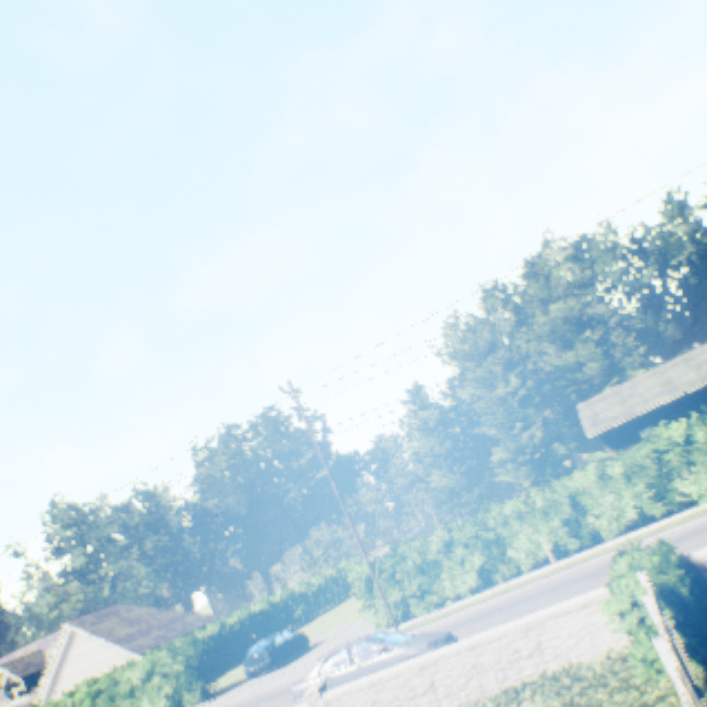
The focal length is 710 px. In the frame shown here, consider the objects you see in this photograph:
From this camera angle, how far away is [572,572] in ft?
84.0

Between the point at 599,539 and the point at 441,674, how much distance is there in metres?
18.7

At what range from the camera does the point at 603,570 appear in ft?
76.2

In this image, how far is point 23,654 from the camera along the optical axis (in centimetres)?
5740

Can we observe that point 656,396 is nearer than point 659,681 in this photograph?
No

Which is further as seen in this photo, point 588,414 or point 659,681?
point 588,414

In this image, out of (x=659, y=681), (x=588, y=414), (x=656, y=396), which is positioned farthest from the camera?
(x=588, y=414)

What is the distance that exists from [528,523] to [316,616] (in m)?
36.8

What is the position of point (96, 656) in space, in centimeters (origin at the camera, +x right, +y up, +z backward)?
(-1854, -2214, -4939)

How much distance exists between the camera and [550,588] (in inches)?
959

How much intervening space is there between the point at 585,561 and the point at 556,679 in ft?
45.8

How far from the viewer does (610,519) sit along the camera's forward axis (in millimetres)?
28712

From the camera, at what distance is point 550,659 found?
1405cm

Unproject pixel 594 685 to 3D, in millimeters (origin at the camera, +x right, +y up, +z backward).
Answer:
(4053, -5648, -11476)

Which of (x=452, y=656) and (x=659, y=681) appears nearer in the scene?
(x=659, y=681)

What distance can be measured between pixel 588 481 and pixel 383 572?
10102mm

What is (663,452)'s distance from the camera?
29.1 m

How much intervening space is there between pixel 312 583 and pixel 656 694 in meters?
60.0

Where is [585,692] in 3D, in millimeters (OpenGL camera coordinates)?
(3850, -5681, -11308)

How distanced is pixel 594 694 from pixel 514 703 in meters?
2.74

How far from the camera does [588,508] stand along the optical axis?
28971mm

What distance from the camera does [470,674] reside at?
14.6 m

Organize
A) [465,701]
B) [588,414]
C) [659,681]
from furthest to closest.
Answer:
[588,414]
[465,701]
[659,681]
